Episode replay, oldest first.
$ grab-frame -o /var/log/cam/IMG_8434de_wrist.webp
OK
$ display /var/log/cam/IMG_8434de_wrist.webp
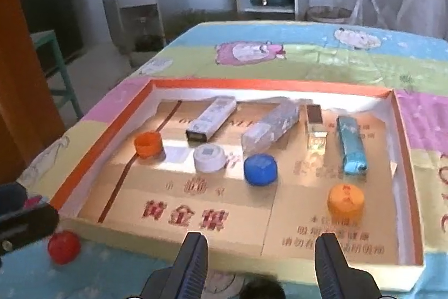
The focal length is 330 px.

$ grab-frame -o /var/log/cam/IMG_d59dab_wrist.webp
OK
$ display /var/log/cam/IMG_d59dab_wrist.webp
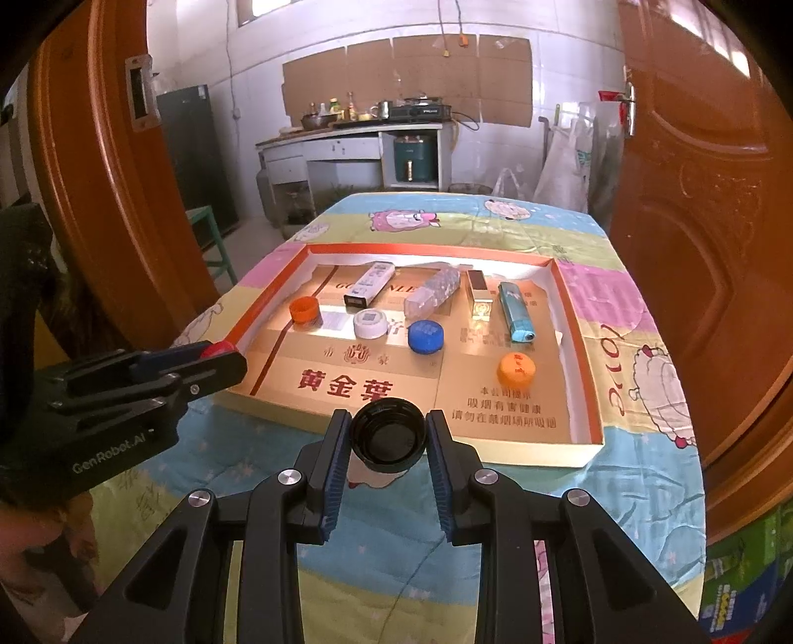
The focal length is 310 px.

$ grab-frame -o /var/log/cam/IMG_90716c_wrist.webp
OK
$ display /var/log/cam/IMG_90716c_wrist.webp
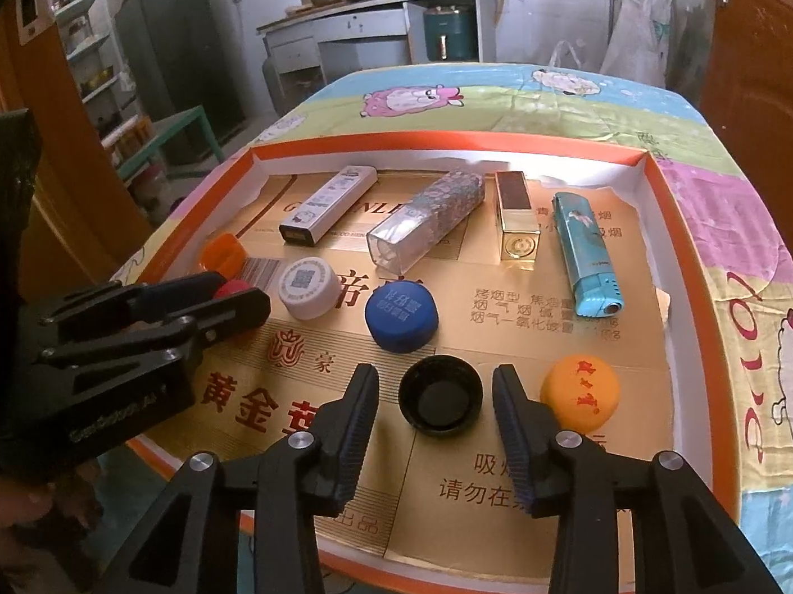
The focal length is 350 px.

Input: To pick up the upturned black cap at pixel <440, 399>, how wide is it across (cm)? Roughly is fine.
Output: Looks like 3 cm.
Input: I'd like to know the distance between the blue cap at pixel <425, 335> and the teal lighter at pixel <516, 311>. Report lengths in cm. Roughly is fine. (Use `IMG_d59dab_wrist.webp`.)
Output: ~9 cm
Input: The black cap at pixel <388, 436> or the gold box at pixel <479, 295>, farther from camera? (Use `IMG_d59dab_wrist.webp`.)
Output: The gold box, by depth.
